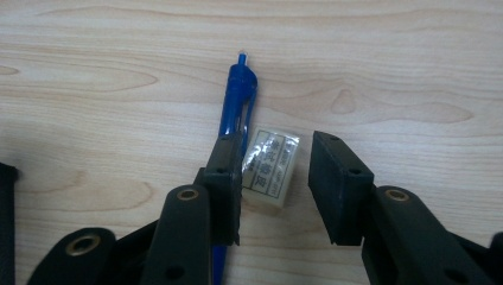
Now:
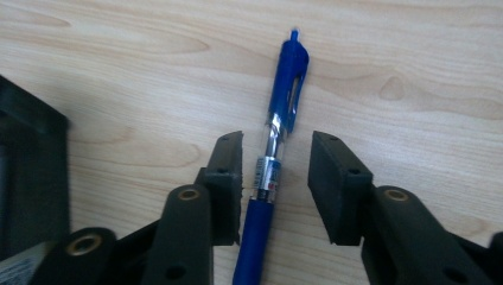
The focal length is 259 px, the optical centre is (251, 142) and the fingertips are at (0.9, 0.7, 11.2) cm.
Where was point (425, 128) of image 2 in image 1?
[381, 140]
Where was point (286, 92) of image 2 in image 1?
[236, 117]
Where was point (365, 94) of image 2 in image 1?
[317, 110]
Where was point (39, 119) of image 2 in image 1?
out of view
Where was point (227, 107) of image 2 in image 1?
[178, 139]
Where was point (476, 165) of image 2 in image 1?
[436, 173]
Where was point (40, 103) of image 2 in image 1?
out of view
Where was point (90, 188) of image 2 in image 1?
[39, 241]
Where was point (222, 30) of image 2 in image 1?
[170, 61]
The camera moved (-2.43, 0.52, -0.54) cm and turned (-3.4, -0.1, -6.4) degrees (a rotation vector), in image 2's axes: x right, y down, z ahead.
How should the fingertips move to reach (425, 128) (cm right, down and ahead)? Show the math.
Same point in image 1: (381, 140)
Lens distortion: small
Without the rotation = (381, 140) rotated by (3.4, 0.1, 6.4) degrees = (382, 139)
Parallax in x = 382 - 425 = -43 px
Pixels from centre = 382 - 251 = 131 px
Depth = (focal length × move right - pixels from centre × move ahead) / parallax = (259 × (-2.43) - 131 × (-0.54)) / (-43) = (-629.37 - (-70.74)) / (-43) = -558.63 / (-43) = 13.0 cm
Right of the camera = (x - centre x) × depth / focal length = (425 - 251) × 13.0 / 259 = 8.7 cm
Down from the camera = (y - centre y) × depth / focal length = (128 - 142) × 13.0 / 259 = -0.7 cm
Offset = (right, down, depth) - fingertips = (8.7, -0.7, 13.0) - (0.9, 0.7, 11.2) = (7.8, -1.4, 1.8) cm
Would the fingertips close on that exact spot? no
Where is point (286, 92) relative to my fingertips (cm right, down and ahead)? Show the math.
Same point in image 1: (236, 117)
Lens distortion: small
Without the rotation = (236, 117) rotated by (3.4, 0.1, 6.4) degrees = (240, 100)
Parallax in x = 240 - 286 = -46 px
Pixels from centre = 240 - 251 = -11 px
Depth = (focal length × move right - pixels from centre × move ahead) / parallax = (259 × (-2.43) - (-11) × (-0.54)) / (-46) = (-629.37 - 5.94) / (-46) = -635.31 / (-46) = 13.8 cm
Right of the camera = (x - centre x) × depth / focal length = (286 - 251) × 13.8 / 259 = 1.9 cm
Down from the camera = (y - centre y) × depth / focal length = (92 - 142) × 13.8 / 259 = -2.7 cm
Offset = (right, down, depth) - fingertips = (1.9, -2.7, 13.8) - (0.9, 0.7, 11.2) = (1.0, -3.4, 2.6) cm
Would the fingertips close on that exact spot? no
